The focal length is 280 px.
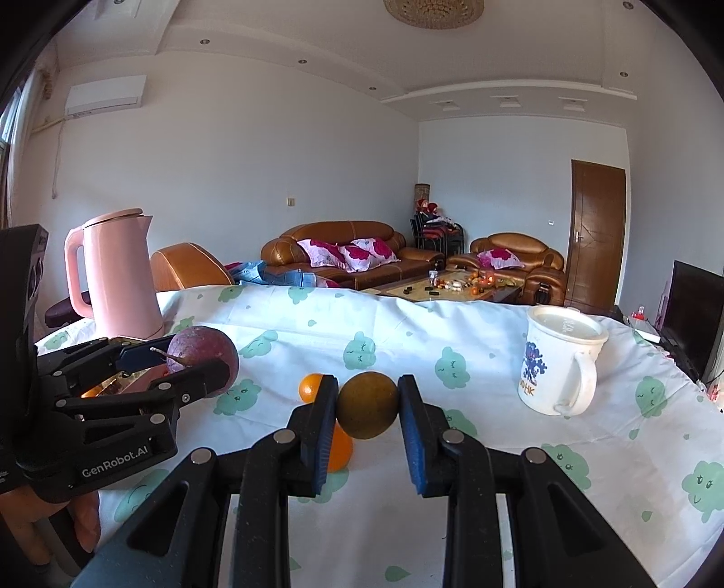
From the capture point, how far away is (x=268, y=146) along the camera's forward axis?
2408 millimetres

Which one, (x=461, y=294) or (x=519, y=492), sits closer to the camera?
(x=519, y=492)

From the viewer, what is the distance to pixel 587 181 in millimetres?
2630

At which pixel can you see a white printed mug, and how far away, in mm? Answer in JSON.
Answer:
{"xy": [559, 362], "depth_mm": 213}

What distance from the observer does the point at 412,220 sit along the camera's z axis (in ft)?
13.67

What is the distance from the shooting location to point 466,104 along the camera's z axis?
120.57 inches

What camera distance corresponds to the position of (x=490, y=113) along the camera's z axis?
125.01 inches

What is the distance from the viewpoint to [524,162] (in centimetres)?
315.5

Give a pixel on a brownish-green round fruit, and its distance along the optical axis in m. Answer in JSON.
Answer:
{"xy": [368, 404], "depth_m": 0.105}

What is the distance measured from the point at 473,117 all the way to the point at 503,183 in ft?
4.10

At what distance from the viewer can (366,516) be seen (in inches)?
5.84

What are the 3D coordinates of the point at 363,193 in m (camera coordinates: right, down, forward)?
(-0.024, -1.603, 3.548)

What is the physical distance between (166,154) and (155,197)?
413 millimetres

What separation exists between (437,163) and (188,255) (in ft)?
13.61

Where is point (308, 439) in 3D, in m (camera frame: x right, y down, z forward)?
(-0.017, 0.038, 0.075)

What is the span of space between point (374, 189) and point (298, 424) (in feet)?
13.16

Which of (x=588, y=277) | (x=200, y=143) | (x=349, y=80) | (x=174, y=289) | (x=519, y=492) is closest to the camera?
(x=519, y=492)

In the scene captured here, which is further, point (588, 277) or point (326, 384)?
point (588, 277)

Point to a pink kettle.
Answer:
(118,276)

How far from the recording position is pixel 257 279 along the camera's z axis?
136.8cm
